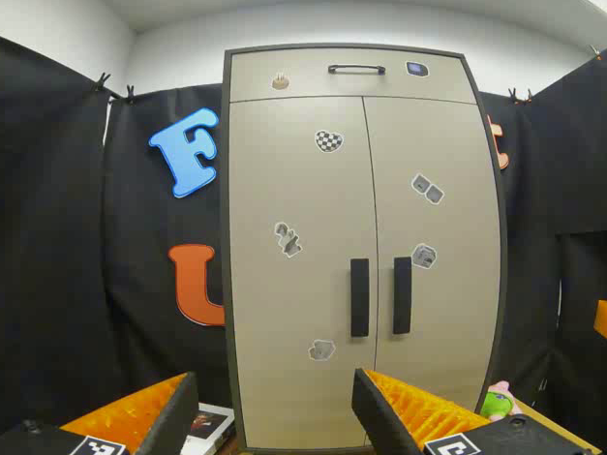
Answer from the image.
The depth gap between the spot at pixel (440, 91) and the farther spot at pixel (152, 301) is 14.6 inches.
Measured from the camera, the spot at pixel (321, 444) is 19.1 inches away.
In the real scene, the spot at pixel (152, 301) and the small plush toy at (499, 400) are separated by 44.4 inches, point to point.
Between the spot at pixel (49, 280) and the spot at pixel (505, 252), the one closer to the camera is the spot at pixel (505, 252).
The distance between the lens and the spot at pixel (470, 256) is 20.1 inches.
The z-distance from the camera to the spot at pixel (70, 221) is 29.1 inches.
